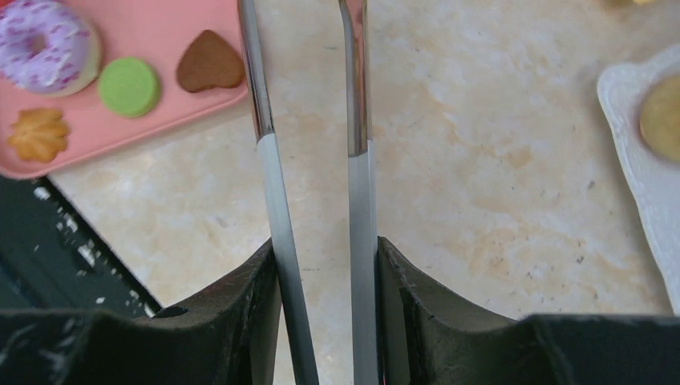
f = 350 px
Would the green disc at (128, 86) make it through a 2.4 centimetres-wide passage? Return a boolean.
false
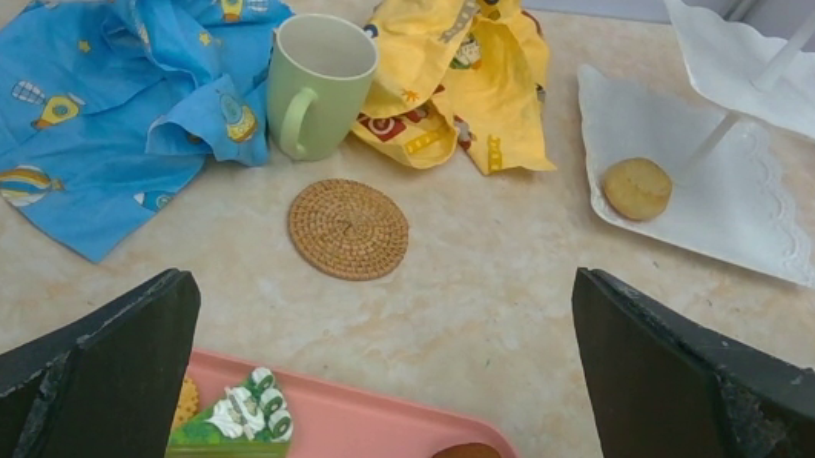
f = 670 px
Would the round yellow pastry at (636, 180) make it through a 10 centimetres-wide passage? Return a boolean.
true
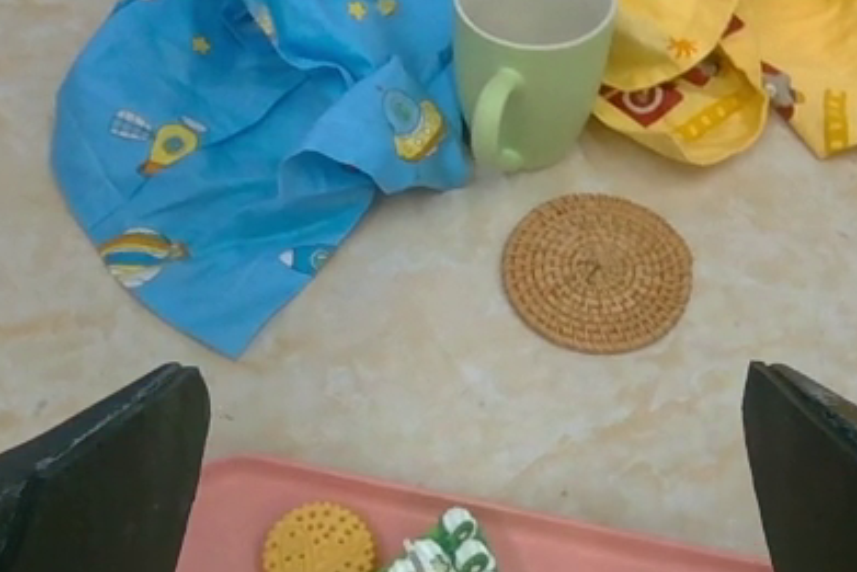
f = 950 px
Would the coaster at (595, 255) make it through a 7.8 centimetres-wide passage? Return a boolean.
false
